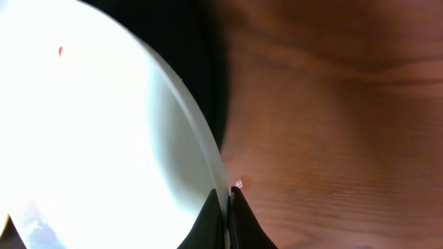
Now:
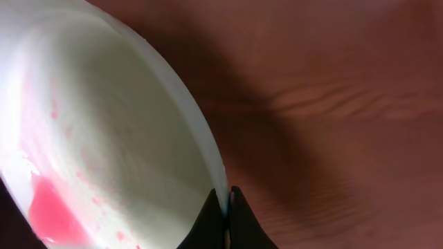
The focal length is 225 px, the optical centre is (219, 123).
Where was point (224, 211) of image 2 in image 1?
on the gripper
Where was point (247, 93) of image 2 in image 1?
[343, 55]
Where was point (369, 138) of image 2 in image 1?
out of view
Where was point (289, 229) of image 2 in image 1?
[345, 216]
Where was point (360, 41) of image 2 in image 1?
out of view
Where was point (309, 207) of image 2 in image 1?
[375, 199]
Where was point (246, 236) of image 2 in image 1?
on the gripper
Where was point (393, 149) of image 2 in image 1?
out of view
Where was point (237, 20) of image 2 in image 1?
out of view
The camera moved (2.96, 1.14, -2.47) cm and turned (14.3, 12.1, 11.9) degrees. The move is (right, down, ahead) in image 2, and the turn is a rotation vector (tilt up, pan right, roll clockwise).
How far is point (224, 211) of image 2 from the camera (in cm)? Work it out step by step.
Same point in image 1: it moves with the camera, so can't triangulate
Depth ≈ 7.7 cm
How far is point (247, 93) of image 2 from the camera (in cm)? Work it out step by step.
Same point in image 1: (343, 55)
Lens distortion: small
Corrected for the turn = (343, 55) rotated by (-14.3, -12.1, -11.9) degrees = (274, 100)
Shift in x = 274 − 247 = 27 px
Pixels from centre = 274 − 219 = 55 px
Depth = (focal length × move right − pixels from centre × move ahead) / shift = (225 × 2.96 − 55 × (-2.47)) / 27 = (666 − (-135.85)) / 27 = 801.85 / 27 = 29.7 cm
